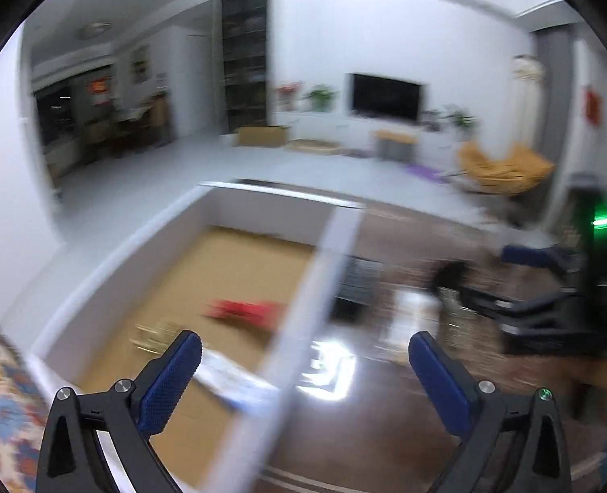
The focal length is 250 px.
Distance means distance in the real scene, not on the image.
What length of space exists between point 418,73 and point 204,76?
10.609 ft

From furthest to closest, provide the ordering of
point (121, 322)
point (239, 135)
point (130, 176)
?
point (239, 135) > point (130, 176) > point (121, 322)

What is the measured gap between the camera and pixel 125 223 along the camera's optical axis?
1.75 m

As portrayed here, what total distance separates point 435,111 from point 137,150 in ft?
14.69

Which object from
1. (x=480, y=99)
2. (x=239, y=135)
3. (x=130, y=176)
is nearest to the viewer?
(x=480, y=99)

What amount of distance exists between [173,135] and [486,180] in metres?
4.27

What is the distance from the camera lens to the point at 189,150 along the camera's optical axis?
3104mm

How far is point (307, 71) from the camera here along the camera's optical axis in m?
2.66

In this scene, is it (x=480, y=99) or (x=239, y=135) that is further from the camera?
(x=239, y=135)

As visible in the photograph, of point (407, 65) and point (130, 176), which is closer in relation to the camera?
point (407, 65)

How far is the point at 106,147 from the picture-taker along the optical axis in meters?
3.05

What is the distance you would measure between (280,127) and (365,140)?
1110 millimetres

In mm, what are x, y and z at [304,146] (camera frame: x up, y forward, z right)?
(1280, 2967, 14)

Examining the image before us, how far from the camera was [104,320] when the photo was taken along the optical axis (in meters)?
0.29

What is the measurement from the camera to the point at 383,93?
249.1 cm

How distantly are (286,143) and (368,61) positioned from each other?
1.54 meters

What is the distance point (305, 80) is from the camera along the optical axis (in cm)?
274.2

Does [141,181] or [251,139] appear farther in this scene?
[251,139]

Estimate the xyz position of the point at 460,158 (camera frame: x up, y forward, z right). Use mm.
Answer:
(820, 1801, 1401)

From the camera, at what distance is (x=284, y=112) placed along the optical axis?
311.0 cm

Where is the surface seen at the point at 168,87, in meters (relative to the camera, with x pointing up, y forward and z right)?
(2.560, 2.908, -2.102)

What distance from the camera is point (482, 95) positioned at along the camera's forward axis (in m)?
1.94

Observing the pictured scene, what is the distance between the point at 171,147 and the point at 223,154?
1.21m
